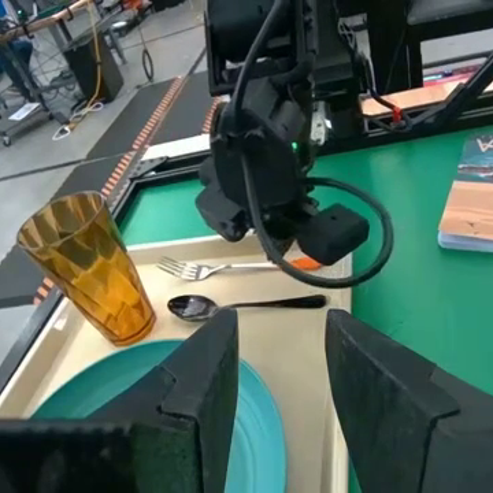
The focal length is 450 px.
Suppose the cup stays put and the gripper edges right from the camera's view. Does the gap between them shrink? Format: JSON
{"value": "no"}
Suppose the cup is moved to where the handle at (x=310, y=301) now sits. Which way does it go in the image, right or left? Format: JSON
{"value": "right"}
